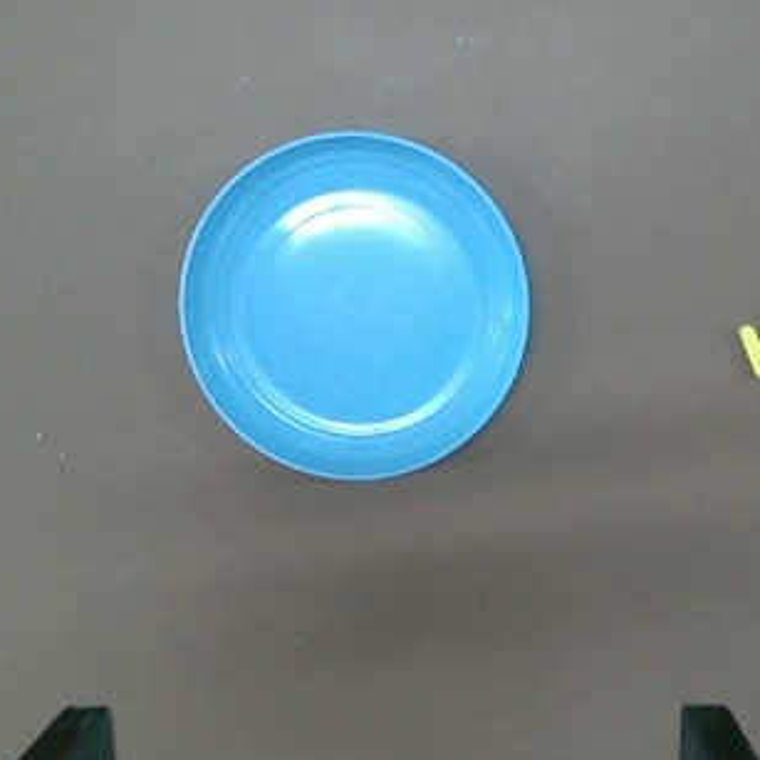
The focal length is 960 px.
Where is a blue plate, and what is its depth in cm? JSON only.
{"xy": [357, 293], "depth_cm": 56.0}
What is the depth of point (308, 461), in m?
0.558
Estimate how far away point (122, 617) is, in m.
0.593
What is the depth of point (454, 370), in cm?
56.4
